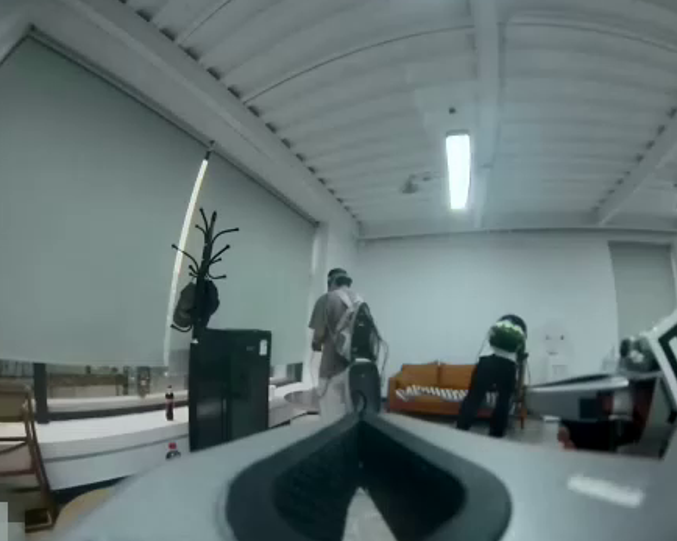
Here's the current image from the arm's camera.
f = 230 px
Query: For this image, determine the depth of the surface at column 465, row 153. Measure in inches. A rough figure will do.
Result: It's roughly 62 in from the lens.
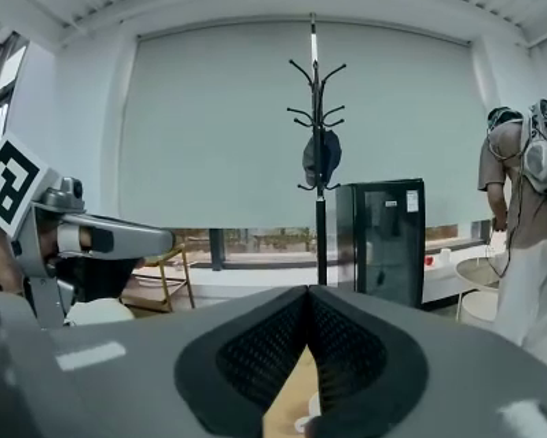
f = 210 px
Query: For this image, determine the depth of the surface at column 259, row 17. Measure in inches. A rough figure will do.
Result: It's roughly 49 in from the lens.
